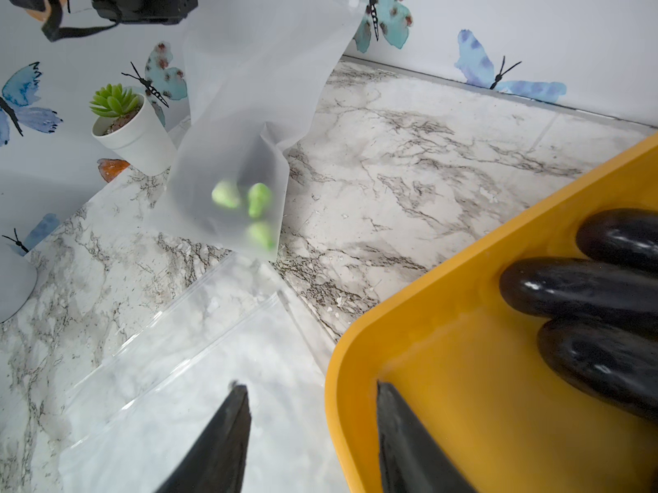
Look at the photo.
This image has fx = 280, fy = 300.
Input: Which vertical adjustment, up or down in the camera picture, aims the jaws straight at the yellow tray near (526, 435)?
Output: down
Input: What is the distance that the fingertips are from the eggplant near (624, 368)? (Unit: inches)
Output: 7.4
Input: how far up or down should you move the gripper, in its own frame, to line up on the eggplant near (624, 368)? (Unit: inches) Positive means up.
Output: -1.5
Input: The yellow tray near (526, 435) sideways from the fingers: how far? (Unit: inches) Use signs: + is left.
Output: -5.7
